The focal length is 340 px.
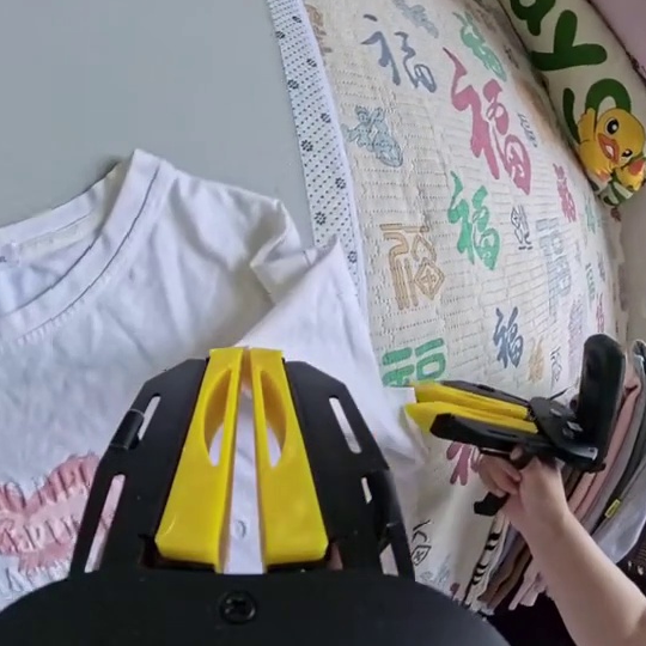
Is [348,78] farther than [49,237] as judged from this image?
Yes

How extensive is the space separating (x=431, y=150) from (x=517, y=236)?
201mm

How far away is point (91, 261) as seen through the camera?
17.3 cm

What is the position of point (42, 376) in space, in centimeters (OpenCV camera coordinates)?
(-16.9, 3.1, 15.5)

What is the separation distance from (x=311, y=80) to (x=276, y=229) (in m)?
0.166

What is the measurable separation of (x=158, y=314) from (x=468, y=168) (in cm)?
40.8

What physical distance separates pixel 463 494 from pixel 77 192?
518 millimetres

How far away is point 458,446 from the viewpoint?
38.1 cm

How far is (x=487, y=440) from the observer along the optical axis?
0.253 metres

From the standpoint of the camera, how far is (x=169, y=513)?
0.192 feet

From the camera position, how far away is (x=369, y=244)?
0.303 m

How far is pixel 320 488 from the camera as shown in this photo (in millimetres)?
72

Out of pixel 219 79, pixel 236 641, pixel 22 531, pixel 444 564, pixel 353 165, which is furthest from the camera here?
pixel 444 564

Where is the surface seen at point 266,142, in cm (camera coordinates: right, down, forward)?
(-4.0, -14.4, 24.5)

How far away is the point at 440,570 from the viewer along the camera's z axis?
1.284 feet

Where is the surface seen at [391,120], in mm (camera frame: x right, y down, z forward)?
(84, -219, 333)

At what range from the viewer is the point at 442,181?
366mm

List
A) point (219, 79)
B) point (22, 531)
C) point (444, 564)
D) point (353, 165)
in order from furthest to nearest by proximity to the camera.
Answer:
point (444, 564), point (353, 165), point (219, 79), point (22, 531)

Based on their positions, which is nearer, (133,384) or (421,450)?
(133,384)

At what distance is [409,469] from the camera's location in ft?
1.091

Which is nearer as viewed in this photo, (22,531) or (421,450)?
(22,531)

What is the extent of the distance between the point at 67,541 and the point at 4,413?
10.1cm

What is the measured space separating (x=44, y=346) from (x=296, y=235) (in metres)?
0.192
